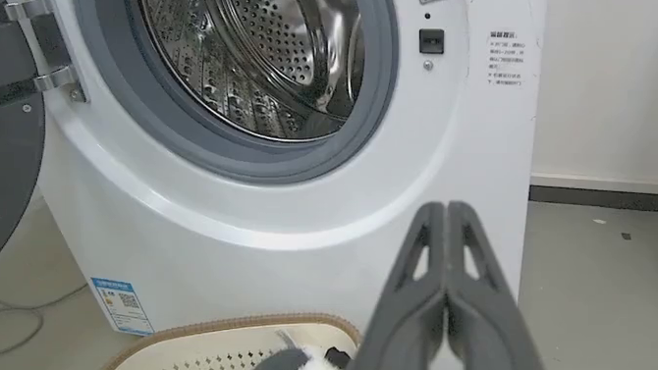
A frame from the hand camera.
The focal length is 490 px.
What distance is the surface at [234, 197] from the camera at? Give it in millimeters.
=> 607 mm.
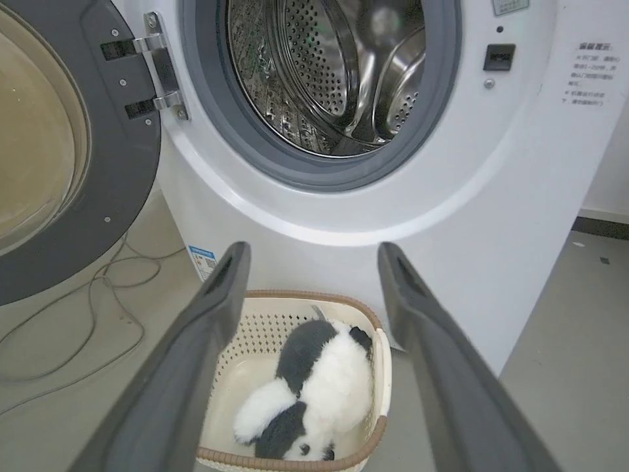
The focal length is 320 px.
What distance is the surface at [374, 79] from the camera at? Give it in millimeters.
=> 684 mm.
